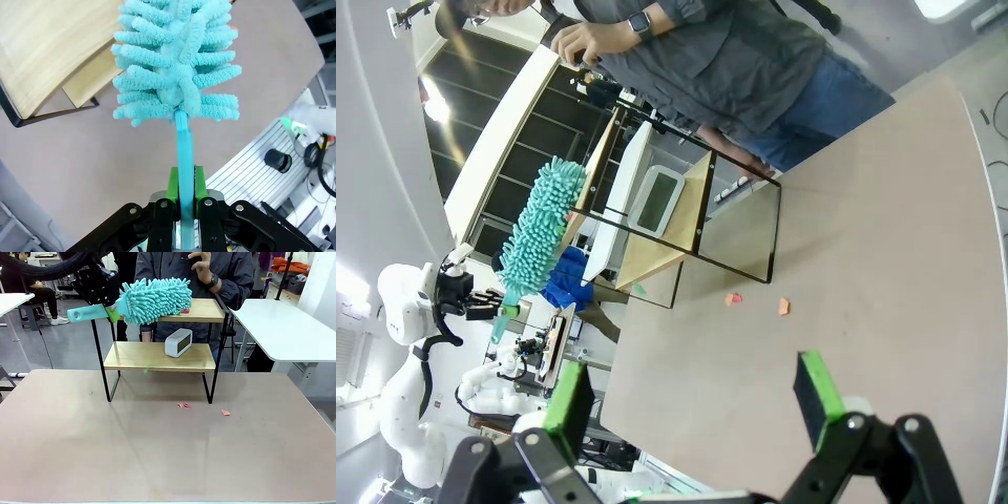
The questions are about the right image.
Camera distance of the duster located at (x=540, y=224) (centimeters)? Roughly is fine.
About 66 cm from the camera.
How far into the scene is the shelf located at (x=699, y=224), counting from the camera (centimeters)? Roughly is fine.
It's roughly 60 cm from the lens.
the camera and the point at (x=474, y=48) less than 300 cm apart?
No.
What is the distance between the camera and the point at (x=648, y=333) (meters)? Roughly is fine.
Looks like 1.08 m.
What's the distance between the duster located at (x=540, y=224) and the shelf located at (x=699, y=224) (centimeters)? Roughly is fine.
I get 29 cm.
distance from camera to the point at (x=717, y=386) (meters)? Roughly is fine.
It's about 0.67 m away.
